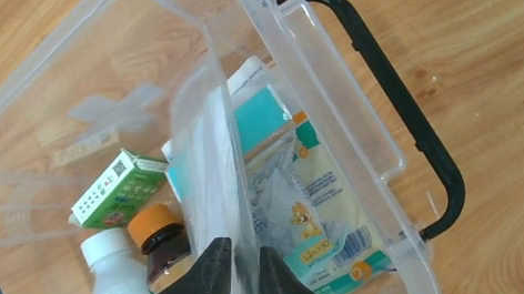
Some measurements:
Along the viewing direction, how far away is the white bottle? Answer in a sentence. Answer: It's roughly 0.261 m from the lens.
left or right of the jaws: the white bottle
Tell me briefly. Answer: Left, judging by the image.
